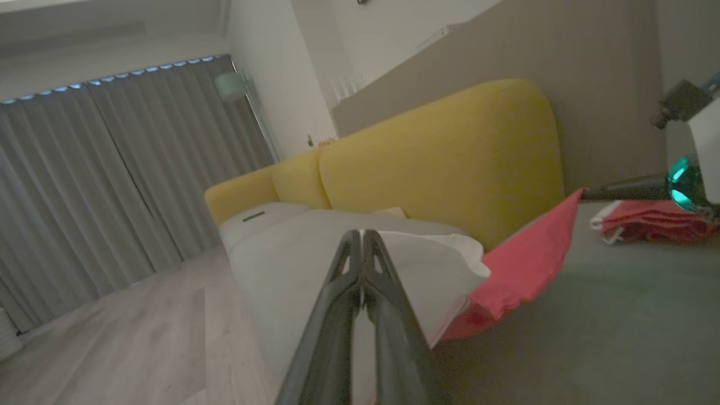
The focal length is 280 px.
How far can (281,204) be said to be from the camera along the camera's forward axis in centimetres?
218.8

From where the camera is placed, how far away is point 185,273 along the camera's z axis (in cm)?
260.7

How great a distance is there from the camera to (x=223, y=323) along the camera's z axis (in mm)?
1413

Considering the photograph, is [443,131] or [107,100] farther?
[107,100]

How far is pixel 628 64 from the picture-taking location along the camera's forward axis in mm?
600

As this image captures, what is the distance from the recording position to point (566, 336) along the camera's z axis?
11.21 inches

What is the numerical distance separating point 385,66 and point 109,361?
2277 millimetres

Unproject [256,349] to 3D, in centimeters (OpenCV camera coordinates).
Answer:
(-41.8, 55.1, 110.5)

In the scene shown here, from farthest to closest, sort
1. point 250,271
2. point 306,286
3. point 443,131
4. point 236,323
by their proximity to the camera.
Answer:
1. point 236,323
2. point 250,271
3. point 443,131
4. point 306,286

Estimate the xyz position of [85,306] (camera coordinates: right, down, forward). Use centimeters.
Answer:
(-283.7, 95.3, 270.1)

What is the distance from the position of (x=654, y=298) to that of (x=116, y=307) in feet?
10.589

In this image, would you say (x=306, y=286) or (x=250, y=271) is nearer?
(x=306, y=286)

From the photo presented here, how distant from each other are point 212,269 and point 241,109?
208.1 centimetres

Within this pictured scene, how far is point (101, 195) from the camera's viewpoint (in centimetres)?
278.6

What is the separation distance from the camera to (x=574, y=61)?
68.0cm

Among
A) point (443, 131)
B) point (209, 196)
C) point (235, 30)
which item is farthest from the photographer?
point (235, 30)

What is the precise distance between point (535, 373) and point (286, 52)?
7.739 ft

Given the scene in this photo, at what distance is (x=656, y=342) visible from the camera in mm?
242

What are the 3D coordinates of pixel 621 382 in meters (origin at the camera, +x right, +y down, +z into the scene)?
(0.227, 0.146, 0.223)

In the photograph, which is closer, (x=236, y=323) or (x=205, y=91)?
(x=236, y=323)

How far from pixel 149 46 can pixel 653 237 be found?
415.3 cm

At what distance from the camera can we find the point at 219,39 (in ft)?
10.626

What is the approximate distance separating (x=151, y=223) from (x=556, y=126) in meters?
3.701
